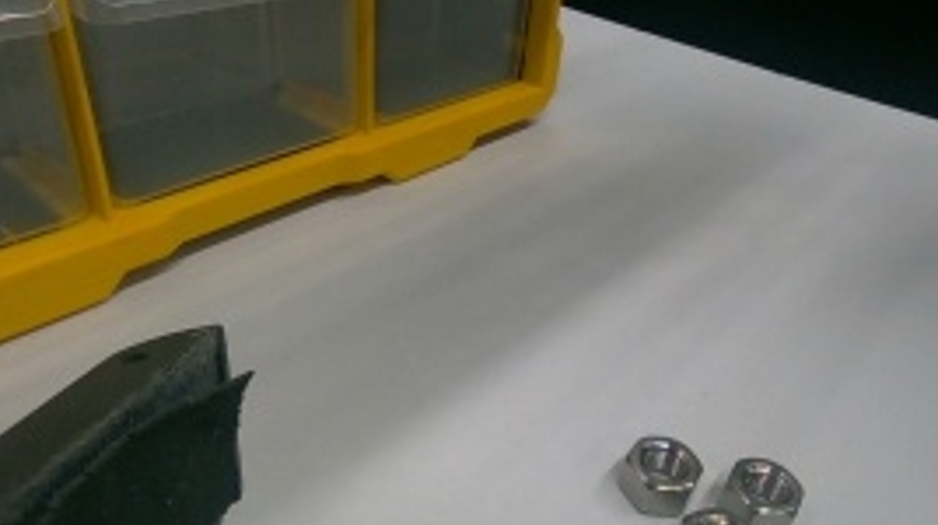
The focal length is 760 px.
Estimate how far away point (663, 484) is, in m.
0.22
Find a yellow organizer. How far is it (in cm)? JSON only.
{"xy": [43, 15], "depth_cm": 21.3}
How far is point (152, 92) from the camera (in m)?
0.26
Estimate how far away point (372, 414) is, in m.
0.24
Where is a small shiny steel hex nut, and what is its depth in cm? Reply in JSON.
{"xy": [764, 488], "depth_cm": 21.9}
